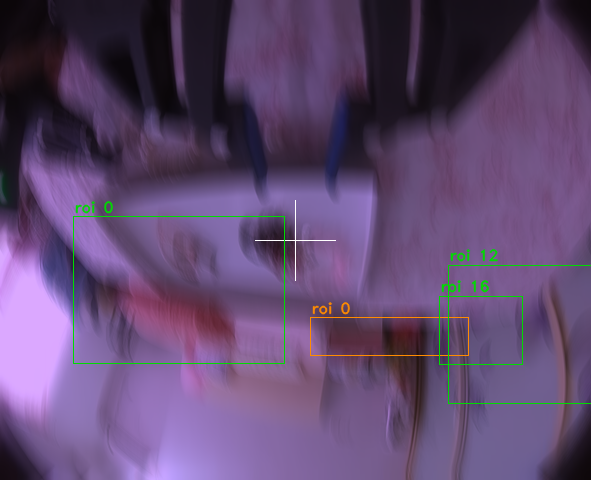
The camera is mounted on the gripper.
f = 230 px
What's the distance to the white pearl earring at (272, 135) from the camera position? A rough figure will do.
6 in
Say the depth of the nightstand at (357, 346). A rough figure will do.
65 in
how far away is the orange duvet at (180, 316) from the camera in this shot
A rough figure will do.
42 in
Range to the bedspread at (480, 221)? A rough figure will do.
7 in
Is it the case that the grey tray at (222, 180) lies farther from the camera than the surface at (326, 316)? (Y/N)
N
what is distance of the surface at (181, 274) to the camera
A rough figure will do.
14 in
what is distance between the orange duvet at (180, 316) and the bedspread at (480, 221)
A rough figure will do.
50 in
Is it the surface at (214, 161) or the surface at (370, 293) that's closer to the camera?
the surface at (214, 161)
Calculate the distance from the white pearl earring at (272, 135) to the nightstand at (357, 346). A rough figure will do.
73 in
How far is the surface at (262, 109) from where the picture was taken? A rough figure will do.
5 in
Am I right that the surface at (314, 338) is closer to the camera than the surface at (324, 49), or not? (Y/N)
N
